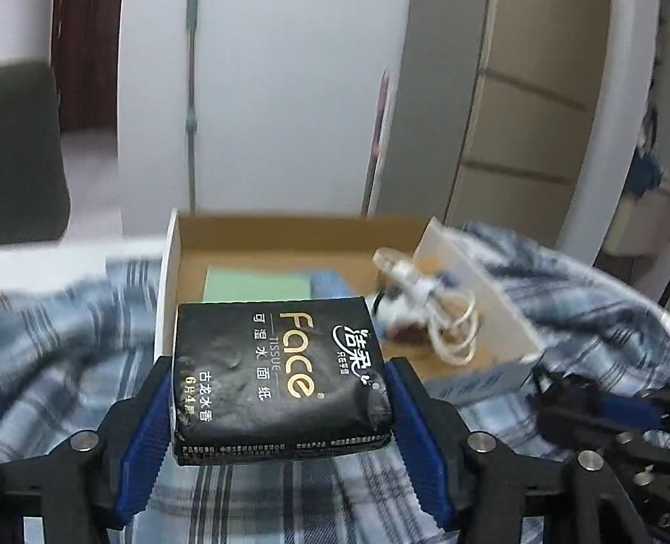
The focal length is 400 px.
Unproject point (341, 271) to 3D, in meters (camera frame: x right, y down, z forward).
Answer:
(0.006, -0.001, 0.346)

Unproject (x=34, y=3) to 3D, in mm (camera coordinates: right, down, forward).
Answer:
(-2461, -2318, 2019)

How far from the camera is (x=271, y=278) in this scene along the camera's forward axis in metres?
0.267

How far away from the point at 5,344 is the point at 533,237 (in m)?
1.372

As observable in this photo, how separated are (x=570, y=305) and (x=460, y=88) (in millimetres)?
837

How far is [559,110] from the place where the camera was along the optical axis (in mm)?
973

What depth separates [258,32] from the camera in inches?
42.46

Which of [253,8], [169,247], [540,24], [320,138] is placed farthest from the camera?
[320,138]

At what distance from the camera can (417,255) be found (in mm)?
393

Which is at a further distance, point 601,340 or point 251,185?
point 251,185

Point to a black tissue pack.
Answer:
(280, 374)

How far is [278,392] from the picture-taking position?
109mm

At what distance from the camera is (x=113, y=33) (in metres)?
2.690

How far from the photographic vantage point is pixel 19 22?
1.870 meters

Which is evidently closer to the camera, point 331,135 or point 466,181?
point 466,181

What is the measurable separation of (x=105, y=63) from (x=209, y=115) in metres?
2.754

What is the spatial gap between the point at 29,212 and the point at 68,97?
10.406 ft

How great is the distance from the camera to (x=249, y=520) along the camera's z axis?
156 mm
